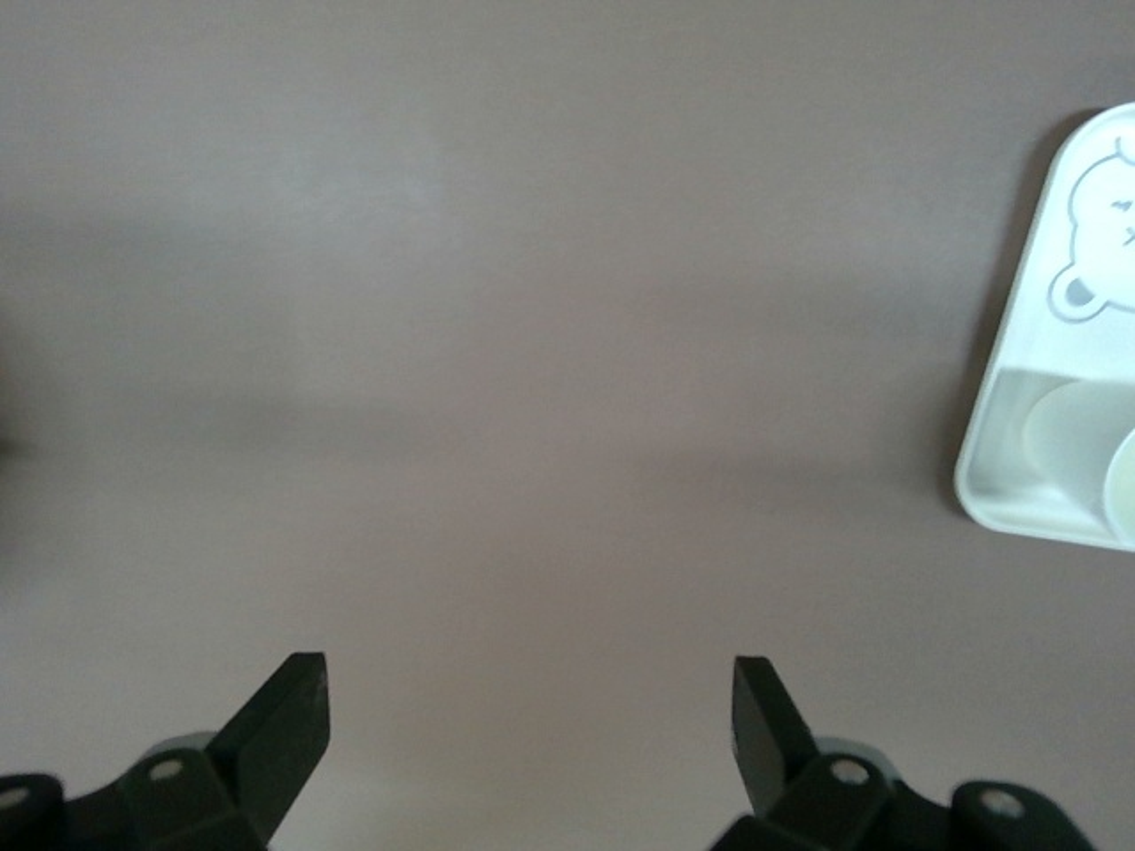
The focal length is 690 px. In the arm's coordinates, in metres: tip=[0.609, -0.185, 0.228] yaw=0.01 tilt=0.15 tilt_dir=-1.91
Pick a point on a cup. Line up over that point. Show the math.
Cup: pixel (1077, 435)
Going straight down, the gripper lands at: (576, 447)
Offset right in the image ≈ 0.246 m
Offset up in the image ≈ 0.017 m
Image right, in the arm's axes = (cos(yaw), sin(yaw)) = (cos(0.01), sin(0.01)) = (1.000, 0.010)
Image up, in the arm's axes = (-sin(yaw), cos(yaw)) = (-0.010, 1.000)
Move = offset right · image right + offset up · image up = 0.246 · (1.000, 0.010) + 0.017 · (-0.010, 1.000) = (0.246, 0.019) m
Goal = tip + move = (0.609, -0.185) + (0.246, 0.019) = (0.855, -0.166) m
Length of the move = √(0.246² + 0.019²) = 0.247 m
Lined up to begin with (within 0.02 m)? 0.247 ≥ 0.02, so no
